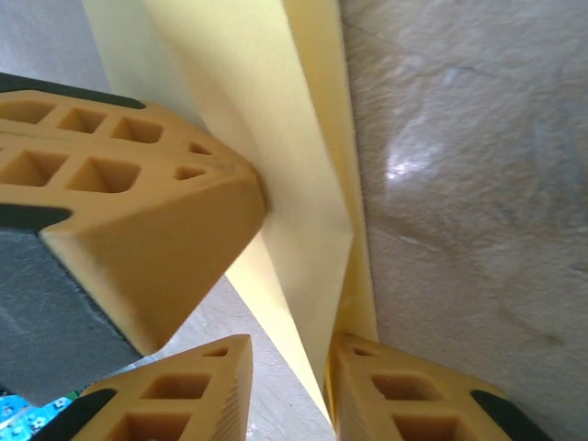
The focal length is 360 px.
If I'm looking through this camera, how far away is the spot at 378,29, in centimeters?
5.2
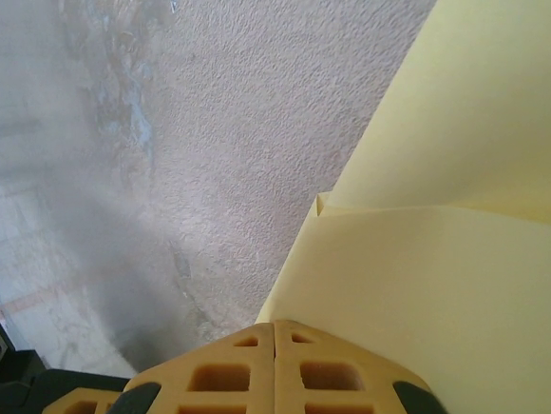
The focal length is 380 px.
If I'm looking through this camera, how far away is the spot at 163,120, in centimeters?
10.5
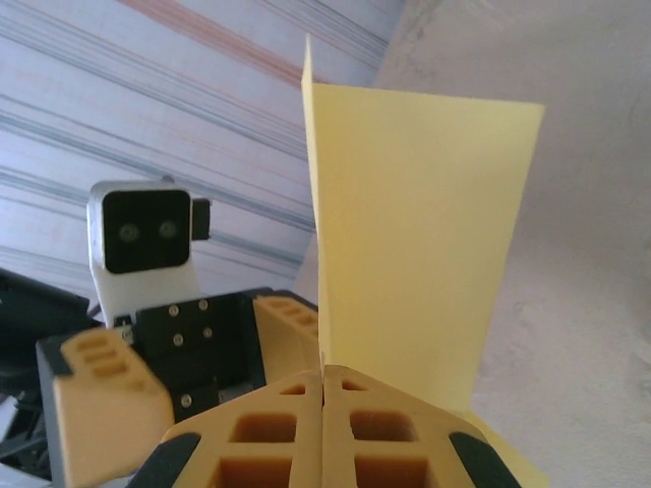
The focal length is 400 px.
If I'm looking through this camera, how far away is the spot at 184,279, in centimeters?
21.1
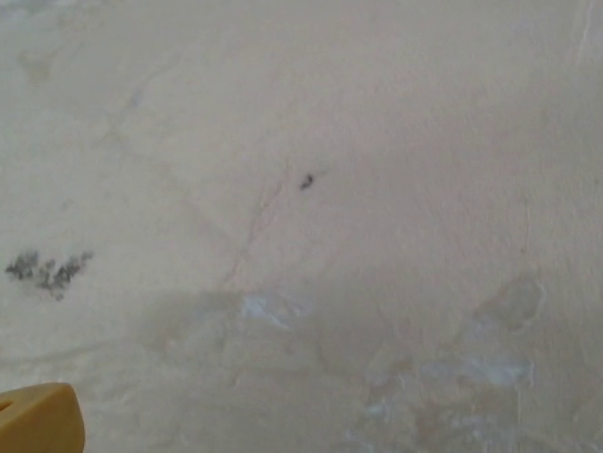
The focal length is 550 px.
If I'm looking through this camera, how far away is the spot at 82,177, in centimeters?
23.2
